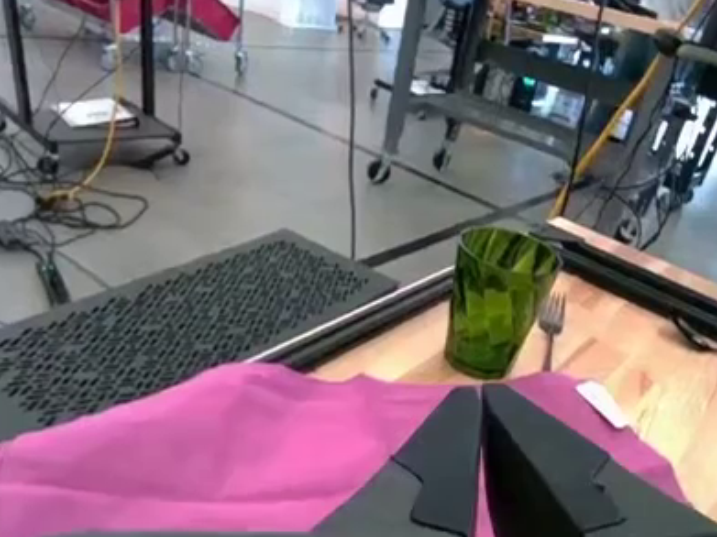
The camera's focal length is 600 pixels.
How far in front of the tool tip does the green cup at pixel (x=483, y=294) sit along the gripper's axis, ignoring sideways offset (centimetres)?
About 38.1 centimetres
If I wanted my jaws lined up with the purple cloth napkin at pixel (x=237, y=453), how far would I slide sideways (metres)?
Left 0.139 metres
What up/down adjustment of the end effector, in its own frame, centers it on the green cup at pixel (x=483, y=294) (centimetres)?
Down 10.3 centimetres
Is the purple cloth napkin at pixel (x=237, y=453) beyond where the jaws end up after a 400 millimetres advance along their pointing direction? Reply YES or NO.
NO
